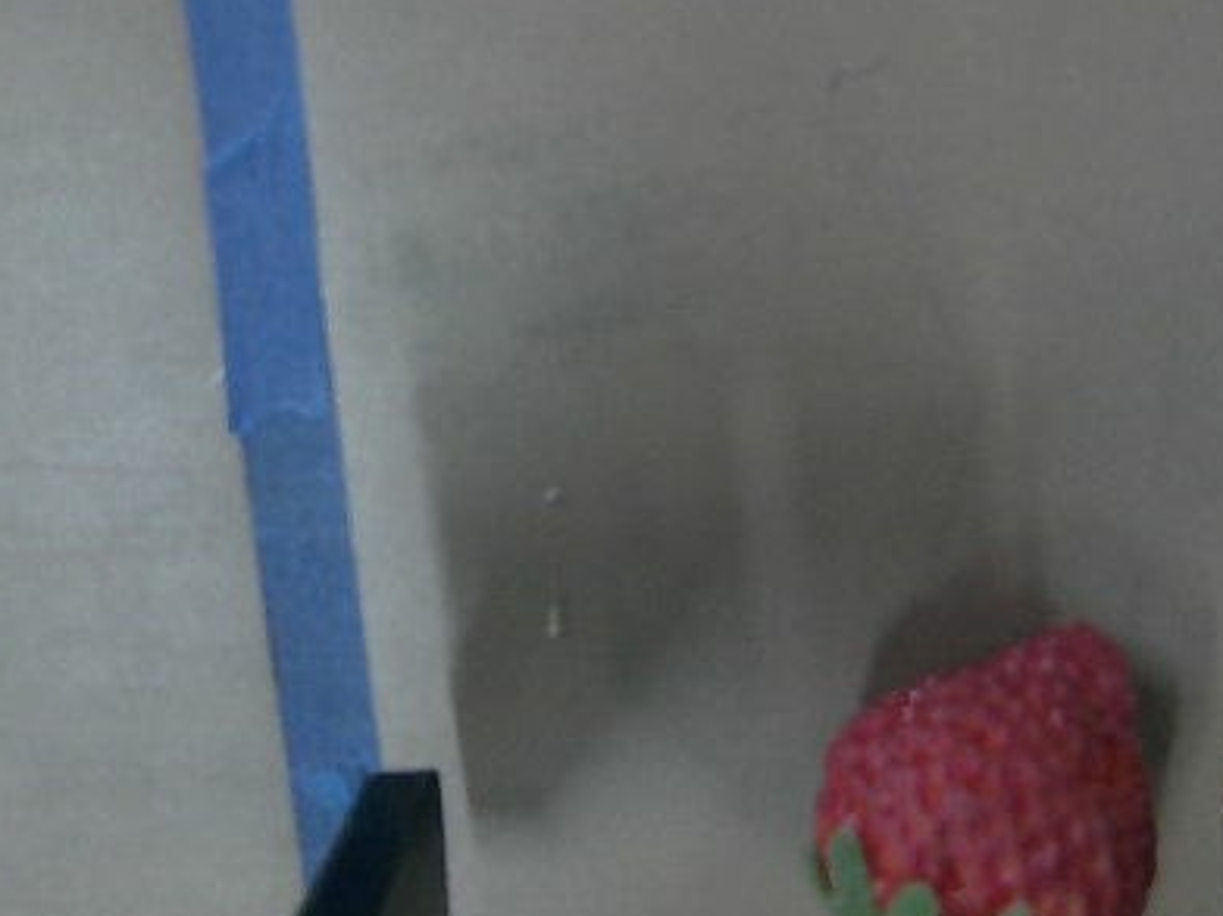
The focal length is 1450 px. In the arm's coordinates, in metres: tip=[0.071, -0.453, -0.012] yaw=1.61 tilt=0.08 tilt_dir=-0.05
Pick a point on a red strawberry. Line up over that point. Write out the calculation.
Red strawberry: at (983, 817)
Going straight down, the gripper lands at: (830, 814)
Gap right in the image ≈ 0.013 m
Gap up in the image ≈ 0.017 m
Image right, in the arm's axes = (cos(yaw), sin(yaw)) = (cos(1.61), sin(1.61)) = (-0.039, 0.999)
Image up, in the arm's axes = (-sin(yaw), cos(yaw)) = (-0.999, -0.039)
Move = gap right * image right + gap up * image up = 0.013 * (-0.039, 0.999) + 0.017 * (-0.999, -0.039) = (-0.017, 0.012) m
Target = tip + move = (0.071, -0.453) + (-0.017, 0.012) = (0.054, -0.441) m
Distance to move = sqrt((-0.017)^2 + 0.012^2) = 0.021 m
Lined up before moving (within 0.02 m)? 0.021 >= 0.02, so no
